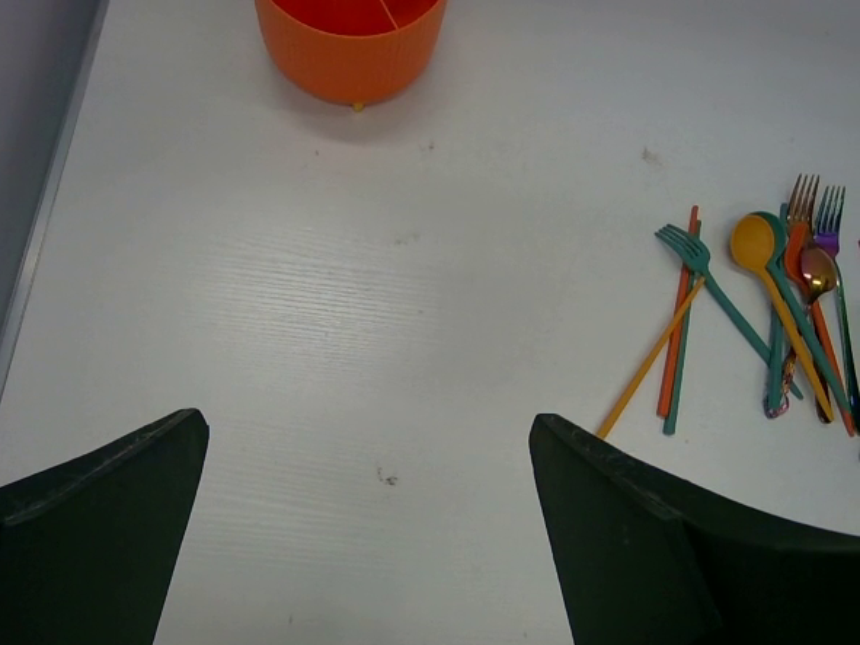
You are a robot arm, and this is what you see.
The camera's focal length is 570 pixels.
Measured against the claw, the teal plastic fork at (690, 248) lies right.
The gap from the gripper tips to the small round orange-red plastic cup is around 33.1 cm.
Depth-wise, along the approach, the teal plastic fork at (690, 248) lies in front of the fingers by 28.2 cm.
